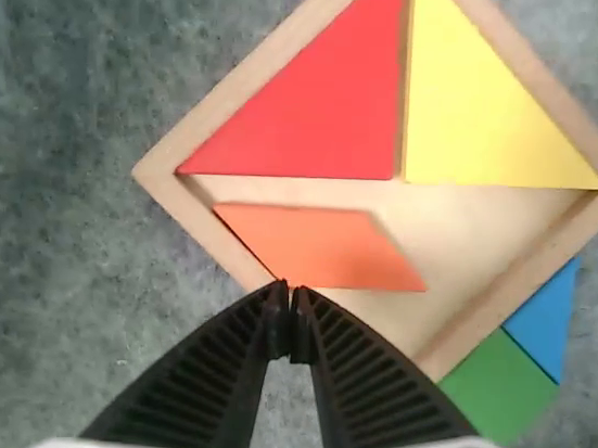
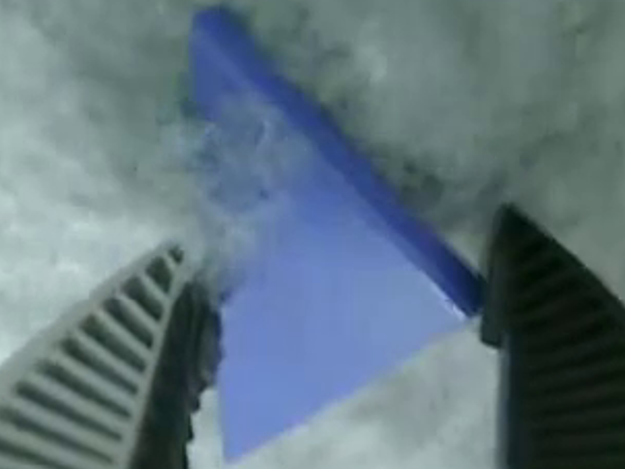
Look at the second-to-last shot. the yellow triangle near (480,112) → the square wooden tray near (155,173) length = 10.6 cm
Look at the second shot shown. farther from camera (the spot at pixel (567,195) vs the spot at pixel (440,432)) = the spot at pixel (440,432)
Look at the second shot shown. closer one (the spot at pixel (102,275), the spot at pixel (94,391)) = the spot at pixel (94,391)
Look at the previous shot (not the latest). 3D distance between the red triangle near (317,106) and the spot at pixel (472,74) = 5.1 cm
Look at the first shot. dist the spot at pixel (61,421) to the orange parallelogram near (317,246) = 10.7 cm
